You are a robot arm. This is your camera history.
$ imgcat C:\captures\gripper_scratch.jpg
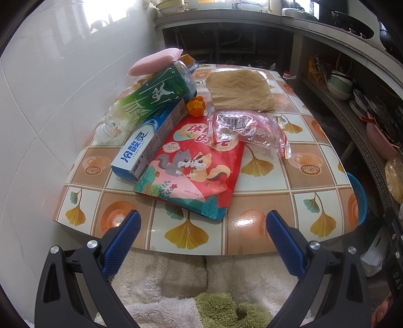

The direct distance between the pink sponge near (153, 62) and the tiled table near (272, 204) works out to 12.6 inches.
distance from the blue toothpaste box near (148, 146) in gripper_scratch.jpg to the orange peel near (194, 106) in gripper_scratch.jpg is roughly 5.1 inches
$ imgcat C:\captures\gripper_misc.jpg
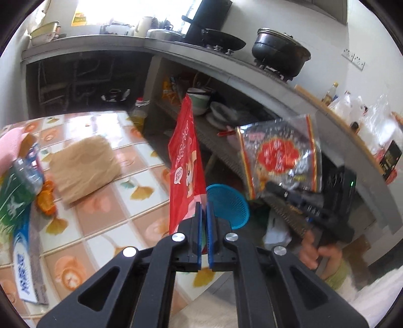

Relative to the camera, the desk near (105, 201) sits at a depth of 10.0 inches.
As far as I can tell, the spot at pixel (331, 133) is 13.5 inches from the camera.
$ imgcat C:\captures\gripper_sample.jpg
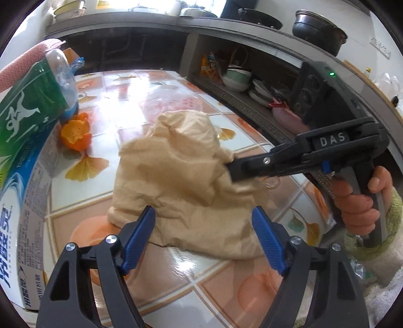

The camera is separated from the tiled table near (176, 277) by 3.6 inches.
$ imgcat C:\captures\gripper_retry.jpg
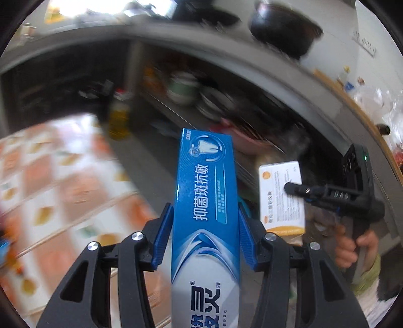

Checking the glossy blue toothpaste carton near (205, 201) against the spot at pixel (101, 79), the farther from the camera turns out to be the spot at pixel (101, 79).
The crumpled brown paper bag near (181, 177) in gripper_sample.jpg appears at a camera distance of 4.4 inches.
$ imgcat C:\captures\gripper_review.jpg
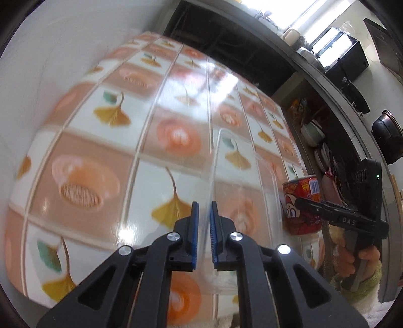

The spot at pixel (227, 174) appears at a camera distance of 8.8 inches.
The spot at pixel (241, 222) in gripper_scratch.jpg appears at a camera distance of 7.1 inches.
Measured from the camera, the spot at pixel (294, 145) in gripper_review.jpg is 16.5 inches away.
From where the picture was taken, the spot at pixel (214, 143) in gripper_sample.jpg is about 4.8 inches away.
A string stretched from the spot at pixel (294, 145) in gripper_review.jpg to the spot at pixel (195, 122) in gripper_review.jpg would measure 13.7 inches.
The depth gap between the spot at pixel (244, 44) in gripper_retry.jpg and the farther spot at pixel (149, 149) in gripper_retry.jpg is 27.1 inches.
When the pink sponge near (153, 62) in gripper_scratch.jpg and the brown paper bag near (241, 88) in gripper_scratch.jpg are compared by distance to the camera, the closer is the pink sponge.
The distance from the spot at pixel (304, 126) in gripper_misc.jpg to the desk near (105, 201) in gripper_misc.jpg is 15.3 inches.
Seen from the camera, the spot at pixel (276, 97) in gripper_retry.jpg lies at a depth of 14.2 inches.
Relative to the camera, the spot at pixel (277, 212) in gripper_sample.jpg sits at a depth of 6.0 inches.
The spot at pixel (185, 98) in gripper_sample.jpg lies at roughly 11.8 inches from the camera.
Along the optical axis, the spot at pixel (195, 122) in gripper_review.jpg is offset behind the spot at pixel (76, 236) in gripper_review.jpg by 5.9 inches.
